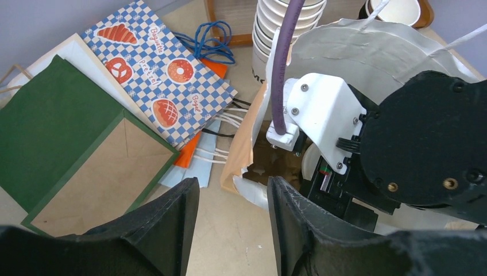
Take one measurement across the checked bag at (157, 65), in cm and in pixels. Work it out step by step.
Real size: about 13.0 cm
Edge pixels: (127, 93), (182, 43)
Size in the image = sqrt((182 - 127)^2 + (93 - 43)^2) = 74 px
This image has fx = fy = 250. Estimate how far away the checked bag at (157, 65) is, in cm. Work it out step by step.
Depth = focal length * real size / size in the image = 250 * 13.0 / 74 = 43.9 cm
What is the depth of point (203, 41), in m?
0.448
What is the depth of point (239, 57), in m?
0.492
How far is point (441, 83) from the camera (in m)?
0.100
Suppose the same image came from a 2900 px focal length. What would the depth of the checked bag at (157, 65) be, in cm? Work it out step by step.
Depth = focal length * real size / size in the image = 2900 * 13.0 / 74 = 509.5 cm
